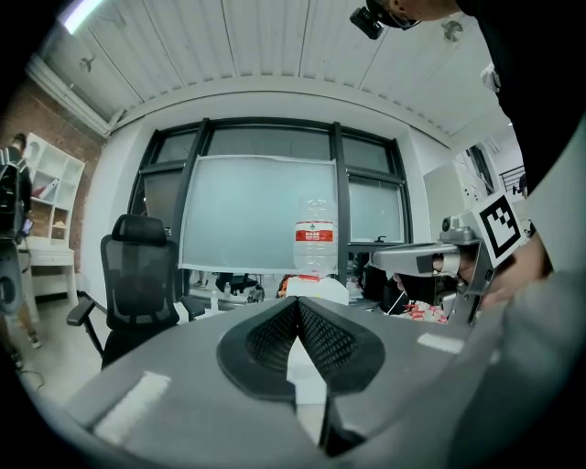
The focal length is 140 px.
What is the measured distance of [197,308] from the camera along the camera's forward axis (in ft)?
1.677

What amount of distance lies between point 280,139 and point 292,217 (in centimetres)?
97.0

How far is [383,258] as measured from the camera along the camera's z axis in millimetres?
153

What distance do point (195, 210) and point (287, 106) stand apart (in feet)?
4.893

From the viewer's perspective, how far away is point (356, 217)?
1.342 m

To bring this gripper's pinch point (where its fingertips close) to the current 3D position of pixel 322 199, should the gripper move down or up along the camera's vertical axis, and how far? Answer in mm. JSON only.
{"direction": "up", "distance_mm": 219}

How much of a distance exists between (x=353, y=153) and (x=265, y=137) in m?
1.093

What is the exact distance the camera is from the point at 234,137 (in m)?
1.390

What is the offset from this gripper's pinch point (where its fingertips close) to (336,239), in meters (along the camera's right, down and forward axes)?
(0.207, -0.015, 0.579)

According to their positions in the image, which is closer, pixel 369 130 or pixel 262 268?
pixel 262 268

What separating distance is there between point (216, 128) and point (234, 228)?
134.7 cm

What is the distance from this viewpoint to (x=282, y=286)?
117.4cm

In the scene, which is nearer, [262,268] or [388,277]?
[262,268]

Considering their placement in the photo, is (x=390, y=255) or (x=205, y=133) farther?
(x=205, y=133)

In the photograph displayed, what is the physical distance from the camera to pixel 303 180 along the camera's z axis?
1.347 meters

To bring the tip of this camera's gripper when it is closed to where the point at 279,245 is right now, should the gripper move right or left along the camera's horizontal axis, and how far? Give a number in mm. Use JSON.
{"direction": "left", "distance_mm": 144}

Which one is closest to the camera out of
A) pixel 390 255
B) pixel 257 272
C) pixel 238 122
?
pixel 390 255

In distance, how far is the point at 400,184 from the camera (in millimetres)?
1391

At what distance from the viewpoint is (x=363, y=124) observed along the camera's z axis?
53.22 inches

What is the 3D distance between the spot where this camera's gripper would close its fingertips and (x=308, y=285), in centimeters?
54.5

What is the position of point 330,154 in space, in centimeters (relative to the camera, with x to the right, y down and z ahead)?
(43.2, -91.9, 148.0)

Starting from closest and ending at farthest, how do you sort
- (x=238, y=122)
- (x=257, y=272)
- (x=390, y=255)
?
(x=390, y=255) < (x=257, y=272) < (x=238, y=122)

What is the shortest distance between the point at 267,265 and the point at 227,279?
18.16 inches

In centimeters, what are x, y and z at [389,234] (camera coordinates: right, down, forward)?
(106.0, 3.2, 136.5)

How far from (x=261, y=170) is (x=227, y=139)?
2.212ft

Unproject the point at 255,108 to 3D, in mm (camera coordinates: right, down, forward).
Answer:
(-434, -1396, 1221)

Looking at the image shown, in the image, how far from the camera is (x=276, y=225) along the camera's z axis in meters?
1.279
